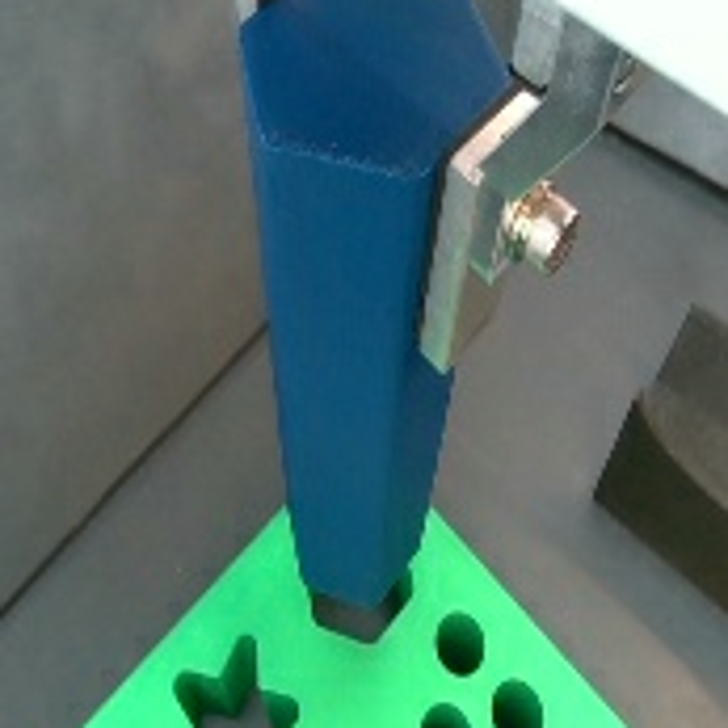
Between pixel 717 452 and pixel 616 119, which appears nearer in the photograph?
pixel 717 452

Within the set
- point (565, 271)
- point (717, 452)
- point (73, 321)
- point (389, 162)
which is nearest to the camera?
point (389, 162)

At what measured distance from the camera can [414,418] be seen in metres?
0.167

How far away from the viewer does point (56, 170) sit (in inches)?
14.18

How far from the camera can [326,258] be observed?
0.428ft

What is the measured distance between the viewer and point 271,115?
11.9 centimetres

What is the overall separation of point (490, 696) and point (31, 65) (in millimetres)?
338

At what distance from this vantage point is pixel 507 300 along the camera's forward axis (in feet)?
1.488

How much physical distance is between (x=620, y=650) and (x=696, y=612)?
0.045 m

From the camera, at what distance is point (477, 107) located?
0.120m

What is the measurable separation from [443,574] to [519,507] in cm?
9.0

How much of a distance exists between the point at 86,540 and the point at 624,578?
301 mm

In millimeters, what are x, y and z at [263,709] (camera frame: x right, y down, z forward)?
(-51, 129, 325)

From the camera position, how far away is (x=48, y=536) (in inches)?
14.16

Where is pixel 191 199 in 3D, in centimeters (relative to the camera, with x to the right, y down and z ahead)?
(-10.8, -7.7, 40.6)

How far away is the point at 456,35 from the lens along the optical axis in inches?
5.12

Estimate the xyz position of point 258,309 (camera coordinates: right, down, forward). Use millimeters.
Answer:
(-70, -27, 433)

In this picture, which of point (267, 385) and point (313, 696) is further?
point (267, 385)

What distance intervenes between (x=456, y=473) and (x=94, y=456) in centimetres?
21.2

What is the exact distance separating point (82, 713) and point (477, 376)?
0.270m

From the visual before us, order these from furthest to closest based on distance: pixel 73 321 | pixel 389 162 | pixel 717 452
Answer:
1. pixel 717 452
2. pixel 73 321
3. pixel 389 162

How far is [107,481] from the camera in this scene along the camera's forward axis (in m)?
0.378
